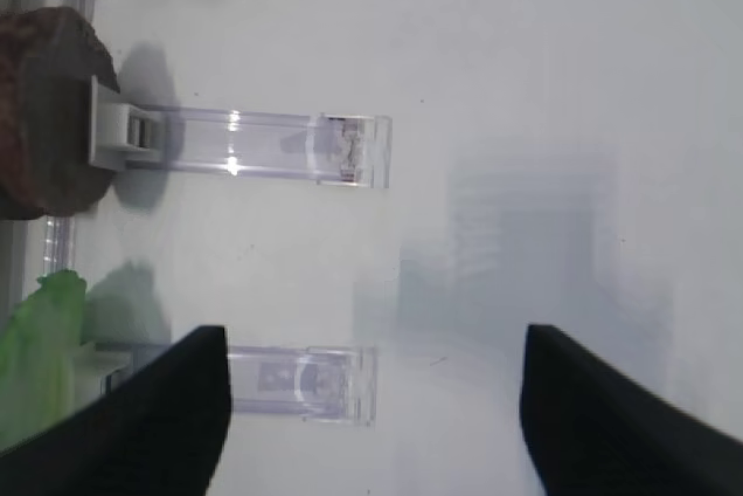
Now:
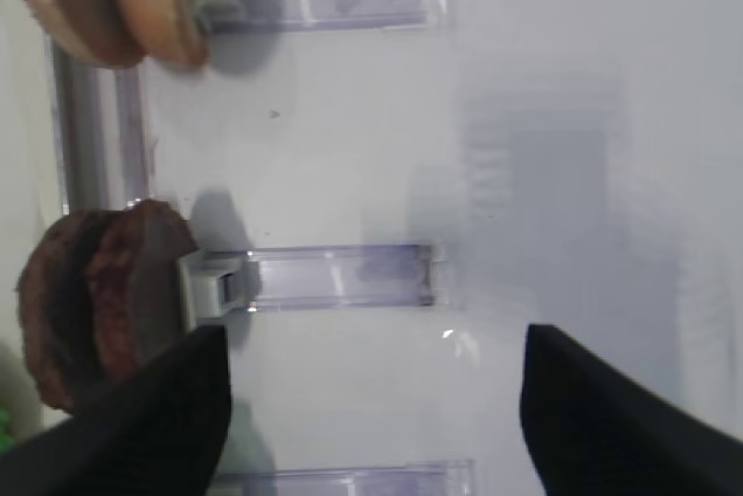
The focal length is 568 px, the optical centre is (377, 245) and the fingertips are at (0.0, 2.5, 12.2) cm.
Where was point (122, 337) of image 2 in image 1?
[7, 104]
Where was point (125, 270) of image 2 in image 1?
[24, 43]
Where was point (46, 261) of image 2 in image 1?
out of view
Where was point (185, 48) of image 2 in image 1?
out of view
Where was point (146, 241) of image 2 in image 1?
[57, 35]
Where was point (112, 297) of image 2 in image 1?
[5, 60]
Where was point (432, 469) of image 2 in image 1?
[335, 353]
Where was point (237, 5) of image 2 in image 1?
out of view
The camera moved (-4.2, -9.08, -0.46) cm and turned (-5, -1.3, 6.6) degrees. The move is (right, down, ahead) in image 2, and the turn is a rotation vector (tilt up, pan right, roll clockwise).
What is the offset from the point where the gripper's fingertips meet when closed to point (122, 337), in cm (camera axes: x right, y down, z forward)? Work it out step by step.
Match in image 1: (7, 104)
Lens distortion: small
Without the rotation = (7, 104) rotated by (5, 1.3, -6.6) degrees = (0, 96)
Shift in y = 96 - 337 = -241 px
Pixels from centre = 96 - 245 = -149 px
Depth = (focal length * move down - pixels from centre * move ahead) / shift = (568 * (-9.08) - (-149) * (-0.46)) / (-241) = (-5157.44 - 68.54) / (-241) = -5225.98 / (-241) = 21.7 cm
Right of the camera = (x - centre x) * depth / focal length = (122 - 377) * 21.7 / 568 = -9.7 cm
Down from the camera = (y - centre y) * depth / focal length = (337 - 245) * 21.7 / 568 = 3.5 cm
Offset = (right, down, depth) - fingertips = (-9.7, 3.5, 21.7) - (0.0, 2.5, 12.2) = (-9.7, 1.0, 9.5) cm
Would the fingertips close on that exact spot? no
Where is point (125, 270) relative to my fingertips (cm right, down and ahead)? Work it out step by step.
Match in image 1: (24, 43)
Lens distortion: small
Without the rotation = (24, 43) rotated by (5, 1.3, -6.6) degrees = (7, 31)
Shift in y = 31 - 270 = -239 px
Pixels from centre = 31 - 245 = -214 px
Depth = (focal length * move down - pixels from centre * move ahead) / shift = (568 * (-9.08) - (-214) * (-0.46)) / (-239) = (-5157.44 - 98.44) / (-239) = -5255.88 / (-239) = 22.0 cm
Right of the camera = (x - centre x) * depth / focal length = (125 - 377) * 22.0 / 568 = -9.8 cm
Down from the camera = (y - centre y) * depth / focal length = (270 - 245) * 22.0 / 568 = 1.0 cm
Offset = (right, down, depth) - fingertips = (-9.8, 1.0, 22.0) - (0.0, 2.5, 12.2) = (-9.8, -1.5, 9.8) cm
Would the fingertips close on that exact spot? no
